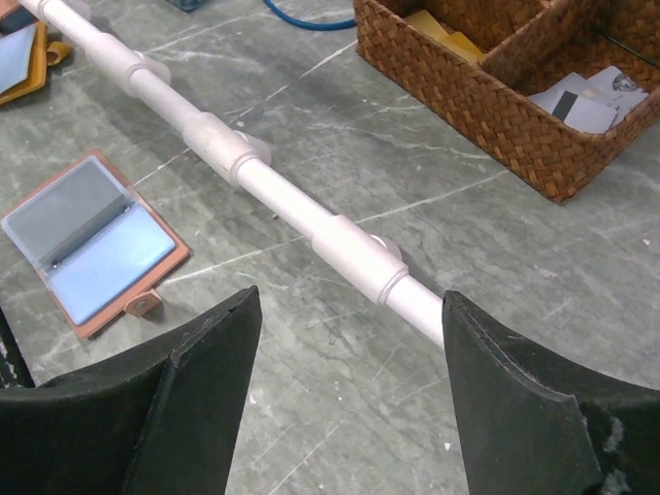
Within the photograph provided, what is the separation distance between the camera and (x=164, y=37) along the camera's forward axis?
507 mm

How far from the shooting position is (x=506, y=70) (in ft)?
1.20

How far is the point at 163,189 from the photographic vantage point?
0.42 metres

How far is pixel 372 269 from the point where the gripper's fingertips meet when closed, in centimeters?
14.2

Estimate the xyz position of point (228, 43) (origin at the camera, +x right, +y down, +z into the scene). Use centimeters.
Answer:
(-10.8, -21.9, 48.9)

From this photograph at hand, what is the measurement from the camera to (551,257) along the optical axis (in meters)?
0.34

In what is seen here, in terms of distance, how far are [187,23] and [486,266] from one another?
424 mm

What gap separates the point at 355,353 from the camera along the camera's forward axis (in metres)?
0.33

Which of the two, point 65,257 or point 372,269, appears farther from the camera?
point 65,257

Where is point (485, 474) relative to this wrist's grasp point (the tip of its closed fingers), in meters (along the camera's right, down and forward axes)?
(0.027, 0.031, -0.056)

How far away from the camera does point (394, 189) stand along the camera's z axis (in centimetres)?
38.3

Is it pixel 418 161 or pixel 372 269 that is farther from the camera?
pixel 418 161

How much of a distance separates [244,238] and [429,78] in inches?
8.25

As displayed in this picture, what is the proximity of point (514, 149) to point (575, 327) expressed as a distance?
0.14 metres

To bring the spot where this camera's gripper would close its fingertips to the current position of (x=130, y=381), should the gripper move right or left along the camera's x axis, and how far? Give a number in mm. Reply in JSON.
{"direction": "left", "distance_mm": 39}

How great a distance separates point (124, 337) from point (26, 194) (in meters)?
0.19

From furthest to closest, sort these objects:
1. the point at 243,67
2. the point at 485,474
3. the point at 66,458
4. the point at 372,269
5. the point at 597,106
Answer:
the point at 243,67 > the point at 597,106 > the point at 372,269 > the point at 485,474 > the point at 66,458

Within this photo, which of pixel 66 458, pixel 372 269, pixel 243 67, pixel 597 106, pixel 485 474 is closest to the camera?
pixel 66 458

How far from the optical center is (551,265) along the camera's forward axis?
33.4 centimetres

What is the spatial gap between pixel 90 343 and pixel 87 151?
0.20 m

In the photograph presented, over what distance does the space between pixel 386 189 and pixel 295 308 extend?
12.8 cm

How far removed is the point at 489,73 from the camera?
1.151 feet

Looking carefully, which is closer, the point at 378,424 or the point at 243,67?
the point at 378,424

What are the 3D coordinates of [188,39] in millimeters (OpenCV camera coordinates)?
(-155, -228, 501)

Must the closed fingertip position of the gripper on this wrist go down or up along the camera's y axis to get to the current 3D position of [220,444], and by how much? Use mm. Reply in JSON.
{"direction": "down", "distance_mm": 30}

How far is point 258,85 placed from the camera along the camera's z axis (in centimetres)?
45.7

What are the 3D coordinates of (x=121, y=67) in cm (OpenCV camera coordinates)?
(-18.0, -15.6, 40.1)
